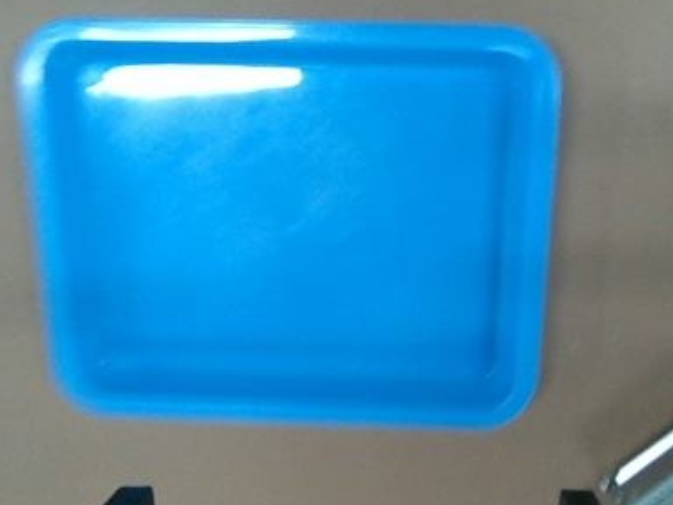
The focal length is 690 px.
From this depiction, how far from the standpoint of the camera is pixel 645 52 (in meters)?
0.42

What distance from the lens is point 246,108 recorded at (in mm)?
459

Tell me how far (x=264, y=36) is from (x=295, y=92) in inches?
1.86

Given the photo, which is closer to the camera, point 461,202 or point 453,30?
point 453,30

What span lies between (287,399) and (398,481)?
112 mm

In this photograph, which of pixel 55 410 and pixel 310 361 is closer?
pixel 310 361

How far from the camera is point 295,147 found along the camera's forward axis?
18.16 inches

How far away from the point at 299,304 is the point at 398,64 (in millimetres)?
177

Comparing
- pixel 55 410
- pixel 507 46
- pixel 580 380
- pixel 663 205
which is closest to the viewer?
pixel 507 46

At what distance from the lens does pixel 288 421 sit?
1.679 feet

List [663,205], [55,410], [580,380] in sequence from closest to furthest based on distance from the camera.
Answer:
[663,205], [580,380], [55,410]

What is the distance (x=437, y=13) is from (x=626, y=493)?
0.36m

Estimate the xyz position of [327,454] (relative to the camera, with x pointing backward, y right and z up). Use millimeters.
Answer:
(-515, -6, -152)

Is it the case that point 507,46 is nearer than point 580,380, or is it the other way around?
point 507,46

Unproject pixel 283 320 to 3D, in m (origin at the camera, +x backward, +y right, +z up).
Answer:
(-0.492, -0.037, -0.049)

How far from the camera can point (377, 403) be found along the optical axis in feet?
1.56

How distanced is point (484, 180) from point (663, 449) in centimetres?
23.6

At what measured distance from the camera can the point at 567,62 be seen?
430 millimetres

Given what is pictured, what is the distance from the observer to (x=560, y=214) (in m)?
0.45

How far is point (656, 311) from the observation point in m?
0.46

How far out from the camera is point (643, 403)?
0.48m

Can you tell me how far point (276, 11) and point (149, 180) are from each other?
0.14 m

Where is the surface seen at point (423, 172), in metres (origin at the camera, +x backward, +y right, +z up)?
(-0.456, 0.058, 0.054)
